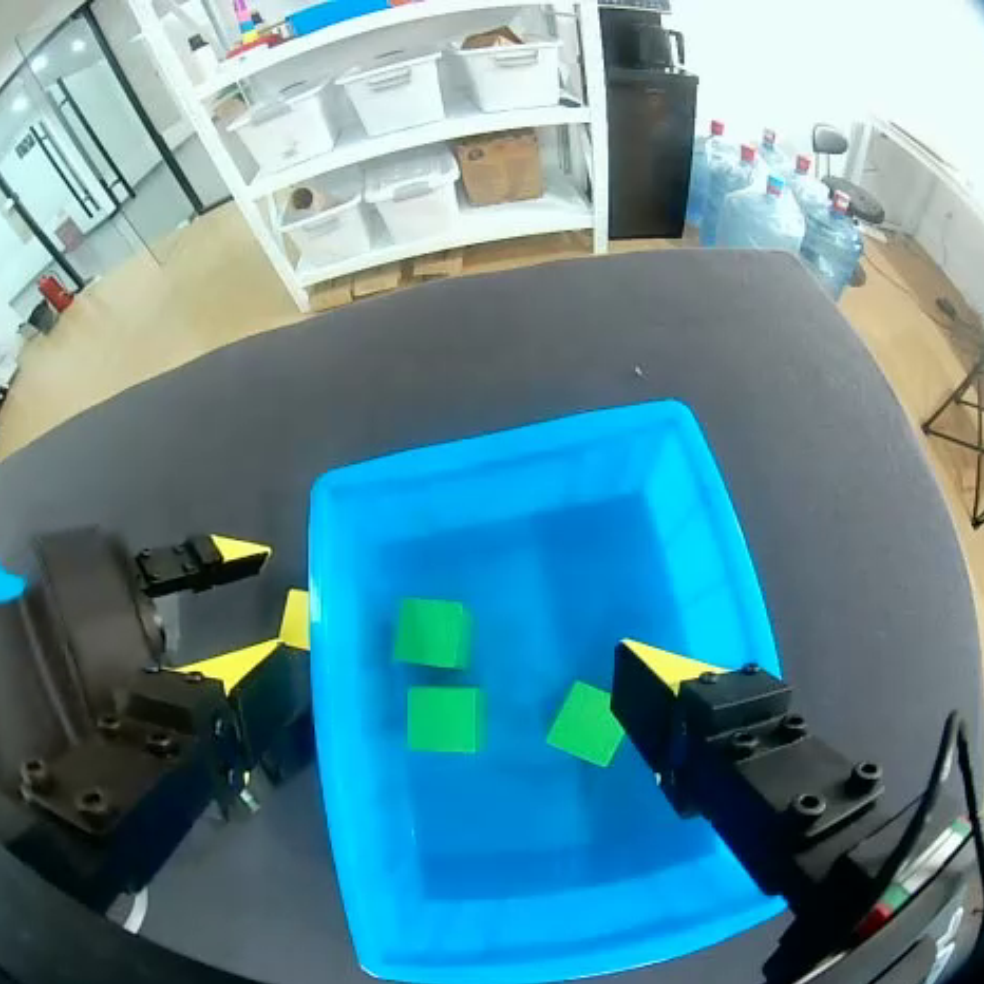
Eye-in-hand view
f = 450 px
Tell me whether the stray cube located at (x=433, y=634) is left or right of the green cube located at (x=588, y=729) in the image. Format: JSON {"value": "left"}
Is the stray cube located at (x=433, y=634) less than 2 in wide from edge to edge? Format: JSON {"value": true}
